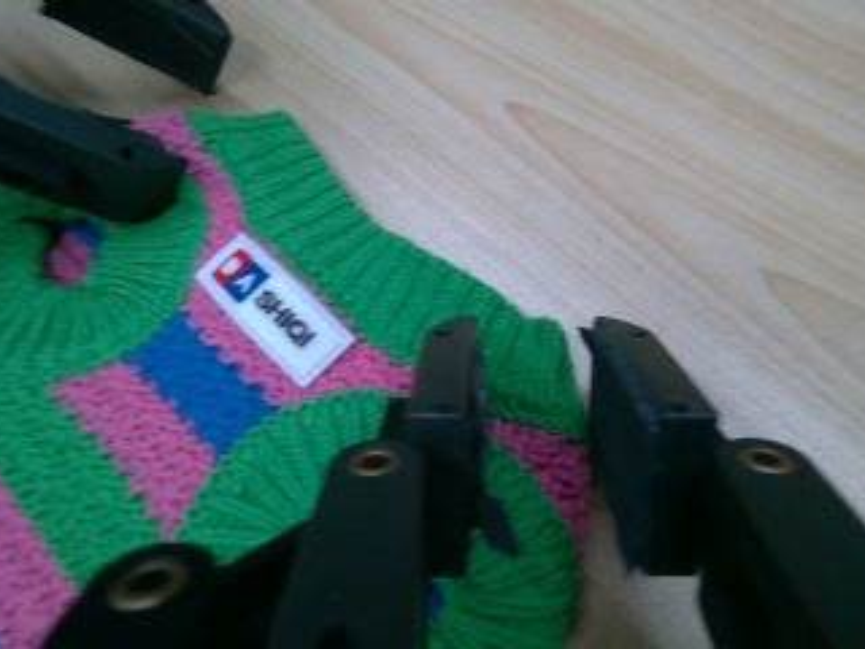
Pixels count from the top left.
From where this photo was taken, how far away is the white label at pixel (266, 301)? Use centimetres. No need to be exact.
Approximately 11 centimetres.

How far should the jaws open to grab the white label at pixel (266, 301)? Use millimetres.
13 millimetres or so.

